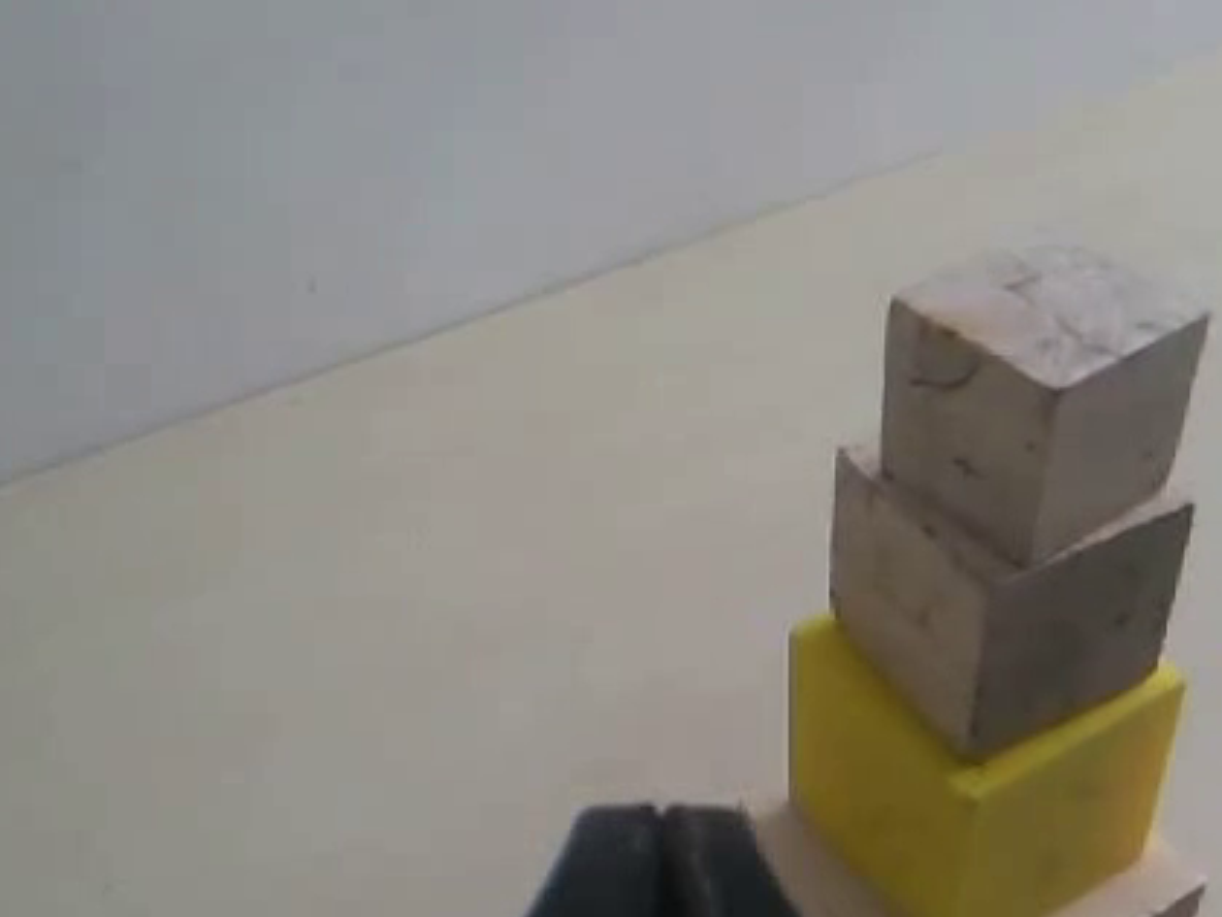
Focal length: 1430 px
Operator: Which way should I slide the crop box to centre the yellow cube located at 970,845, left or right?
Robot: Right.
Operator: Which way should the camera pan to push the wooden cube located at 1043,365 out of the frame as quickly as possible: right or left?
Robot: Left.
